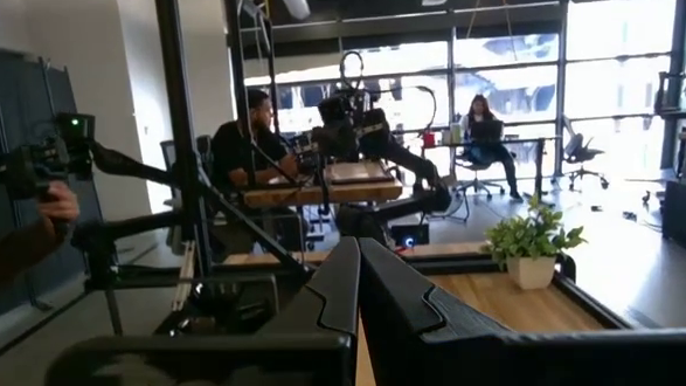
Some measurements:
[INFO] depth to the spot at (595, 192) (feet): 15
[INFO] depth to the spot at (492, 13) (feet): 14
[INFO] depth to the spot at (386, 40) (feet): 15
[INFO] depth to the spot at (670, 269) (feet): 9
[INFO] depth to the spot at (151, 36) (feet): 12
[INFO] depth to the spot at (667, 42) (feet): 14
